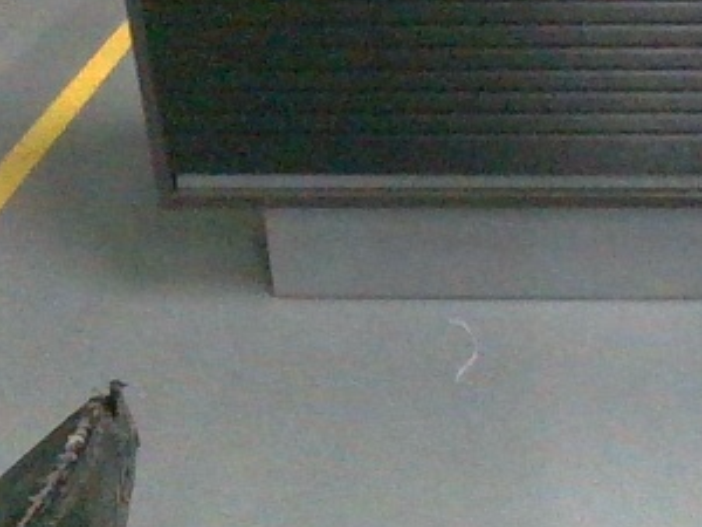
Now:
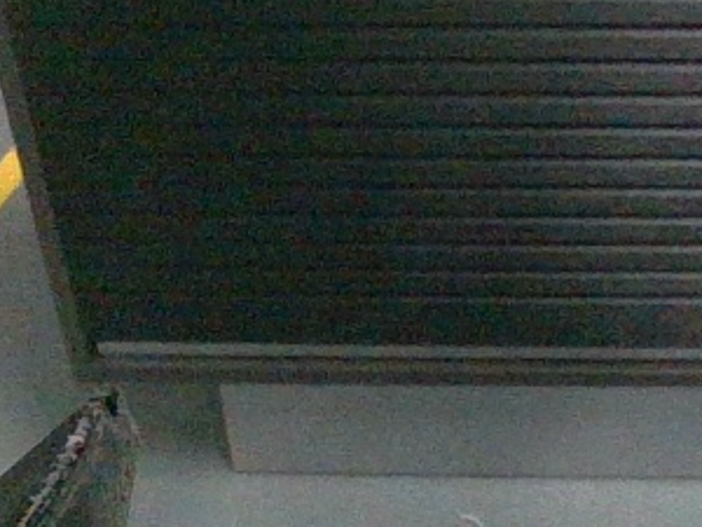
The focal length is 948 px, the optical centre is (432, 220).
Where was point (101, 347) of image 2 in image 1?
[180, 181]
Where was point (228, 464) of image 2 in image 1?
[269, 290]
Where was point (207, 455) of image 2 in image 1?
[253, 293]
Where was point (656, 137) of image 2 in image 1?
[596, 16]
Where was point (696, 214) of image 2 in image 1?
[627, 77]
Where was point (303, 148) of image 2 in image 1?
[339, 25]
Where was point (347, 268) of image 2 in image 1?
[370, 120]
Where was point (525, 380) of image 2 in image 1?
[502, 211]
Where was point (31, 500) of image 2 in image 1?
on the gripper
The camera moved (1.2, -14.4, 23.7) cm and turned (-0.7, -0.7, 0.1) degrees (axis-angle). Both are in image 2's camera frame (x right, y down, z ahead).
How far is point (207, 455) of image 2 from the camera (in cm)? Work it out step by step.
Same point in image 1: (253, 293)
Lens distortion: small
With the camera's turn undone = (253, 293) rotated by (0.7, 0.7, -0.1) degrees = (265, 282)
Shift in y = 282 - 455 = -173 px
Pixels from centre = 282 - 220 = 62 px
Depth = (focal length * move down - pixels from centre * move ahead) / shift = (948 * (-14.4) - 62 * 23.7) / (-173) = (-13651.2 - 1469.4) / (-173) = -15120.6 / (-173) = 87.4 cm
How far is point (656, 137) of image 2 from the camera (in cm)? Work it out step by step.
Same point in image 1: (596, 16)
Lens distortion: small
With the camera's turn undone = (596, 16) rotated by (0.7, 0.7, -0.1) degrees = (608, 3)
Shift in y = 3 - 137 = -134 px
Pixels from centre = 3 - 220 = -217 px
Depth = (focal length * move down - pixels from centre * move ahead) / shift = (948 * (-14.4) - (-217) * 23.7) / (-134) = (-13651.2 - (-5142.9)) / (-134) = -8508.3 / (-134) = 63.5 cm
